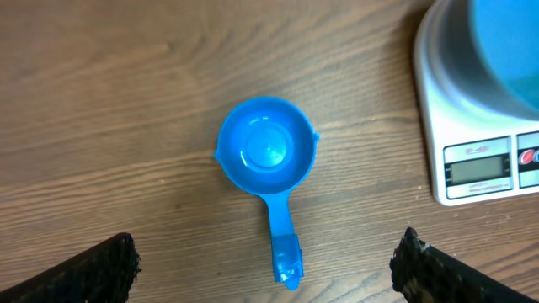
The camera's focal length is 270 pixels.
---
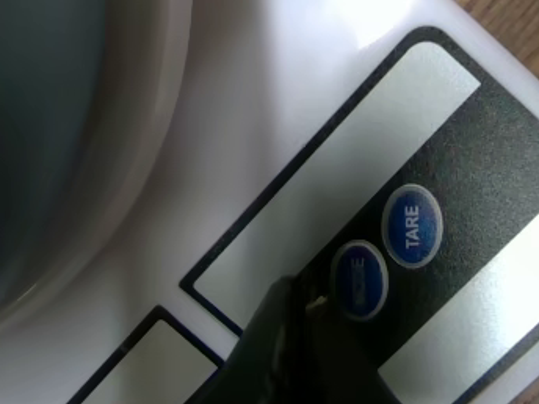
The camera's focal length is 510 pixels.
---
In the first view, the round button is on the right.
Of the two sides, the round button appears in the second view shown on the right.
